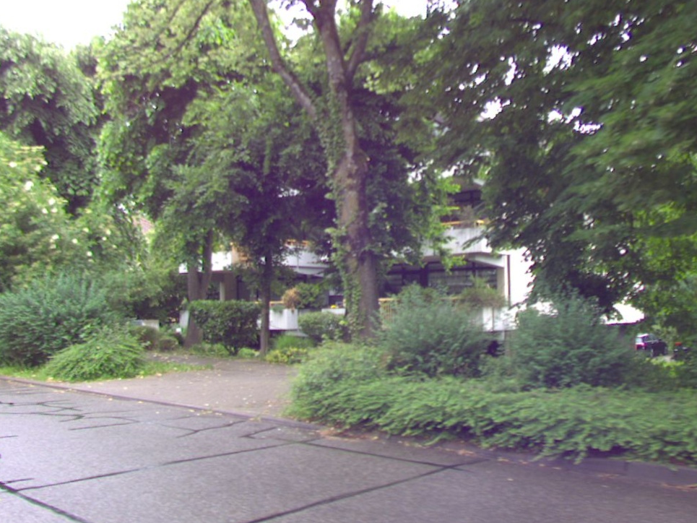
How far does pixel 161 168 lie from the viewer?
19.8m

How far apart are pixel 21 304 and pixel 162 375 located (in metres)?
3.63

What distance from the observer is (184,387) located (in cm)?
1334

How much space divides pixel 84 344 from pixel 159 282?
19.0 meters

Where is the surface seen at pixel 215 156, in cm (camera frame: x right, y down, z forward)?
(-324, -249, 1773)

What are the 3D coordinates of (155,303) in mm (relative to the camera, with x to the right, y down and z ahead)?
(-10315, 2185, 38759)

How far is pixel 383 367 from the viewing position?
9.51 metres

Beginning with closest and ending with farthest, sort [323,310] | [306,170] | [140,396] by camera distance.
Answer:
[140,396] < [306,170] < [323,310]

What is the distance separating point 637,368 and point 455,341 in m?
2.20

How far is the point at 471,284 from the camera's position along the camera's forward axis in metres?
29.4

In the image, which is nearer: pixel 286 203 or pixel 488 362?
pixel 488 362

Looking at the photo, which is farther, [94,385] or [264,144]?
[264,144]

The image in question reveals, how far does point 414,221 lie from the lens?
63.3ft

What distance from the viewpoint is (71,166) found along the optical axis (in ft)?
83.3

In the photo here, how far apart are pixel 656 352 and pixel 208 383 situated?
349 inches

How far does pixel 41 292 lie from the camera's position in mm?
16296

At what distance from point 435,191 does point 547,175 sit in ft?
20.6

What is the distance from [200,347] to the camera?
2182 centimetres

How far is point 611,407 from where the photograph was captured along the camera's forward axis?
22.8 ft

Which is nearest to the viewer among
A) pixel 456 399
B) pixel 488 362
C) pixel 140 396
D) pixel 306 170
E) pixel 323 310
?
pixel 456 399

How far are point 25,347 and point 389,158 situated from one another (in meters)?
9.36

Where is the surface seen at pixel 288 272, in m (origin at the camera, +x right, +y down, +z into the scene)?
(-1.59, 0.29, 19.24)

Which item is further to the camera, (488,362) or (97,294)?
(97,294)
